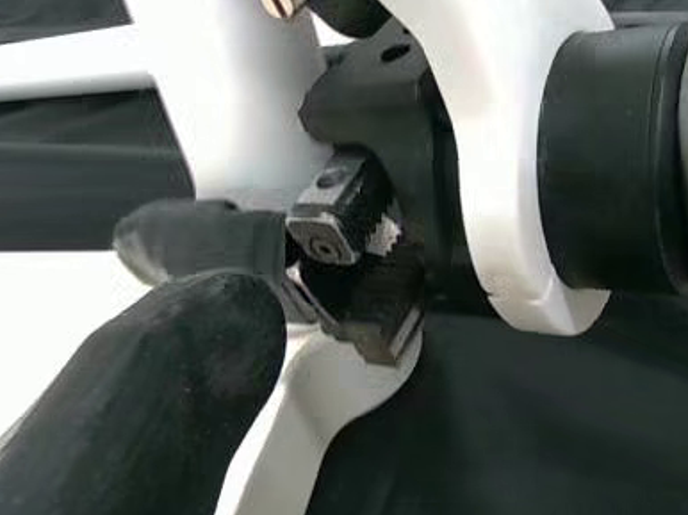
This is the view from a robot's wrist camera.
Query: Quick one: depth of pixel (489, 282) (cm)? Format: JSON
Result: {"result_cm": 10.8}
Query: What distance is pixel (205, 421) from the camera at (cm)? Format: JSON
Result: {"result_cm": 7.8}
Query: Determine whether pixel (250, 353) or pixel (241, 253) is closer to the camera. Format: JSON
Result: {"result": "pixel (250, 353)"}
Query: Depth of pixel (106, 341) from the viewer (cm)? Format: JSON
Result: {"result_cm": 7.4}
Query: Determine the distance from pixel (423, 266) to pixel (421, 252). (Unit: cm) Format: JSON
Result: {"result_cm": 0.3}
